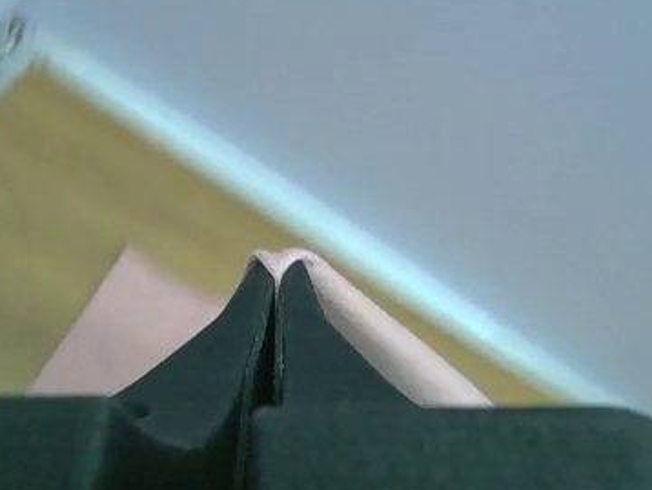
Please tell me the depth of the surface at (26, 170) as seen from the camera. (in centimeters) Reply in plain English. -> Relative to the camera, the surface at (26, 170) sits at a depth of 63 centimeters.
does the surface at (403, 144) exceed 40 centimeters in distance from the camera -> Yes
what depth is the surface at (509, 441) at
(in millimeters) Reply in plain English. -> The distance from the camera to the surface at (509, 441) is 34 millimeters.
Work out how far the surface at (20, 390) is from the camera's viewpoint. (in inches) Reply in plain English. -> The depth of the surface at (20, 390) is 21 inches.
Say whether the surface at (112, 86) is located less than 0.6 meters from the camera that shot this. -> No
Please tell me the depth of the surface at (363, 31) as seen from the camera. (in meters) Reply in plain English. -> Looking through the camera, the surface at (363, 31) is about 0.62 meters away.
